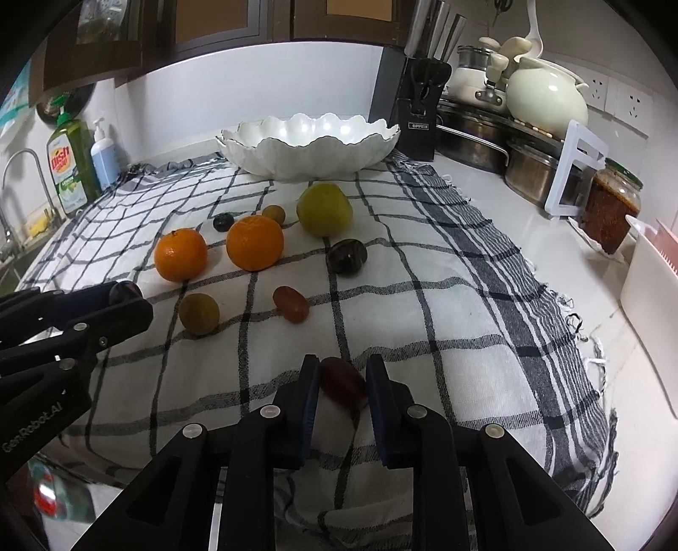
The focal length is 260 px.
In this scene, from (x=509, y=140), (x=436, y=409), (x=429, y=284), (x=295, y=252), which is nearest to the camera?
(x=436, y=409)

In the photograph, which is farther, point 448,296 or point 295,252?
point 295,252

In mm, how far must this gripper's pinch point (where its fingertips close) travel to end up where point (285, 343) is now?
39

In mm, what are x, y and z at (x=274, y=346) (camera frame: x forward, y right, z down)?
(145, -40, 31)

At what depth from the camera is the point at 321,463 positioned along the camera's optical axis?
100 mm

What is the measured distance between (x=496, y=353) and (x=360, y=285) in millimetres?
103

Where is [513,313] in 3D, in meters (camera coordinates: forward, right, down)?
(0.167, 0.129, 0.016)

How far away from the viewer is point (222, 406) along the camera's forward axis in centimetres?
11.6

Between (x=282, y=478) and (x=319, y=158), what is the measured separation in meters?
0.298

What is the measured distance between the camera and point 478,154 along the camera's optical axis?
42.5cm

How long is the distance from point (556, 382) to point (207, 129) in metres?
0.676

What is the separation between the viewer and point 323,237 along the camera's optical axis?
0.745 feet

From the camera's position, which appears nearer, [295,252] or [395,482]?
[395,482]

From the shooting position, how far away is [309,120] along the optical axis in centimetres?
44.2

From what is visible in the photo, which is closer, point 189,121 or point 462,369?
point 462,369

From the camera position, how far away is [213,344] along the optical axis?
14.3 centimetres

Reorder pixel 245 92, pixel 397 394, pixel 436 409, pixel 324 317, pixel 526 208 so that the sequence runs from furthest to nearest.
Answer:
1. pixel 245 92
2. pixel 526 208
3. pixel 324 317
4. pixel 436 409
5. pixel 397 394

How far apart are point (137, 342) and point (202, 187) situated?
0.911 feet

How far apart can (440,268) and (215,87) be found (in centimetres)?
56.0

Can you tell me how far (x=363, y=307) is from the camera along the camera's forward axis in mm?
168

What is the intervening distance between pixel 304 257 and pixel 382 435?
15.8 cm

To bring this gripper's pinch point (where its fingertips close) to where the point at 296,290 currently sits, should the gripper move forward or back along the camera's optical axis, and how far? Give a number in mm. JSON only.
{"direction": "forward", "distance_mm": 50}

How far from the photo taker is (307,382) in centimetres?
9.5

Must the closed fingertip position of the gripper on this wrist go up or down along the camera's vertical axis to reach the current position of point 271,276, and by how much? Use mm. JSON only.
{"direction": "up", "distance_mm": 48}

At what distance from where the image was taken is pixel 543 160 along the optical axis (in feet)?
0.948

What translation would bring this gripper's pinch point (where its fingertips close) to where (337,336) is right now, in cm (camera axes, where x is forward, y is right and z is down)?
(2.2, -0.5, -1.0)

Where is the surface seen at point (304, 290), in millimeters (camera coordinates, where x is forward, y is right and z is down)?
(179, -27, -1)
